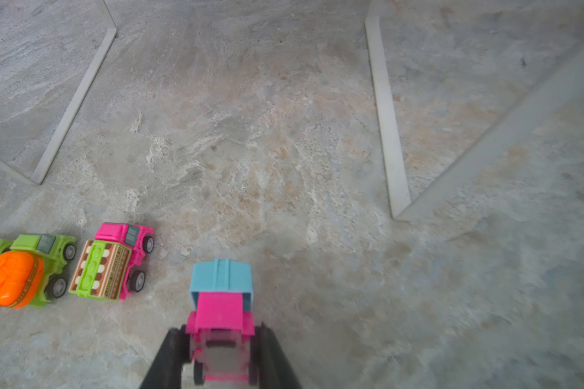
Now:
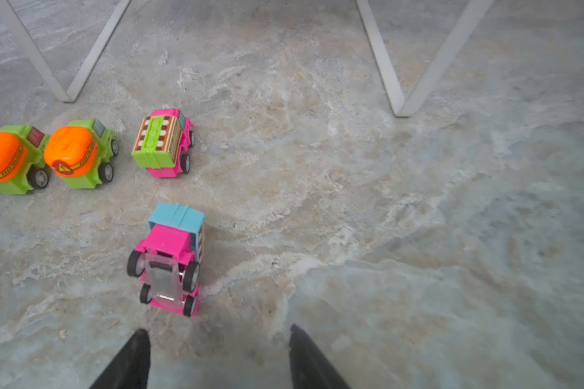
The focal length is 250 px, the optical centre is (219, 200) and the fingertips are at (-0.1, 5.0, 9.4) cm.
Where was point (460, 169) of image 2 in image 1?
[469, 306]
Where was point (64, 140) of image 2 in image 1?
[0, 276]
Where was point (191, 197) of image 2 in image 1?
[141, 322]
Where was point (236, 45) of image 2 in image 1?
[215, 104]
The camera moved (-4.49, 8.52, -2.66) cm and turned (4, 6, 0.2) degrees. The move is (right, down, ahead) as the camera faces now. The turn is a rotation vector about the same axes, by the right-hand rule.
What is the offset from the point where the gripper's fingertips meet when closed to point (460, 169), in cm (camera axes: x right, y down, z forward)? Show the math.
In image 1: (469, 306)
Lens distortion: small
Without the rotation = (469, 306) rotated by (-4, -6, -0.2) degrees = (428, 315)
Parallax in y = 315 - 169 = 146 px
Pixels from centre = 315 - 200 = 115 px
Depth = (focal length * move down - pixels from centre * move ahead) / parallax = (250 * 8.52 - 115 * (-2.66)) / 146 = (2130 - (-305.9)) / 146 = 2435.9 / 146 = 16.7 cm
Right of the camera = (x - centre x) * depth / focal length = (460 - 219) * 16.7 / 250 = 16.1 cm
Down from the camera = (y - centre y) * depth / focal length = (169 - 200) * 16.7 / 250 = -2.1 cm
Offset = (right, down, depth) - fingertips = (16.1, -2.1, 16.7) - (-0.1, 5.0, 9.4) = (16.2, -7.1, 7.3) cm
Would the fingertips close on that exact spot? no
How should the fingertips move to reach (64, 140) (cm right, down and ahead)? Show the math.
In image 1: (0, 276)
Lens distortion: small
Without the rotation = (0, 276) rotated by (-4, -6, -0.2) degrees = (-58, 306)
Parallax in y = 306 - 140 = 166 px
Pixels from centre = 306 - 200 = 106 px
Depth = (focal length * move down - pixels from centre * move ahead) / parallax = (250 * 8.52 - 106 * (-2.66)) / 166 = (2130 - (-281.96)) / 166 = 2411.96 / 166 = 14.5 cm
Right of the camera: about -9.0 cm
Down from the camera: about -3.3 cm
Offset = (right, down, depth) - fingertips = (-9.0, -3.3, 14.5) - (-0.1, 5.0, 9.4) = (-8.9, -8.3, 5.1) cm
Would the fingertips close on that exact spot? no
